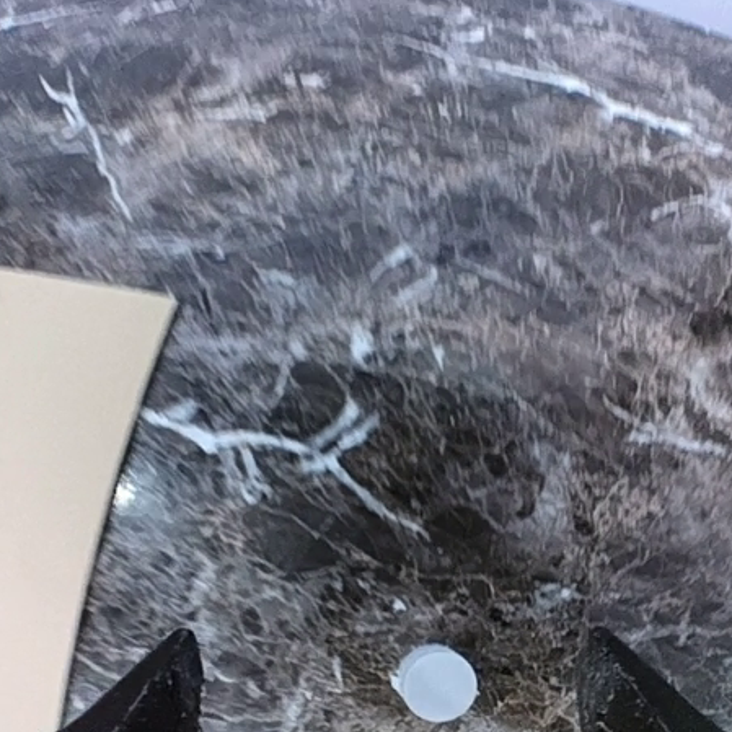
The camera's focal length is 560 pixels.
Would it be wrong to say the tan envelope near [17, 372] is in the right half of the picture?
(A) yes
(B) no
A
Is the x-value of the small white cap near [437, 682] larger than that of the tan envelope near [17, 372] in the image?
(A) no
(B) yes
B
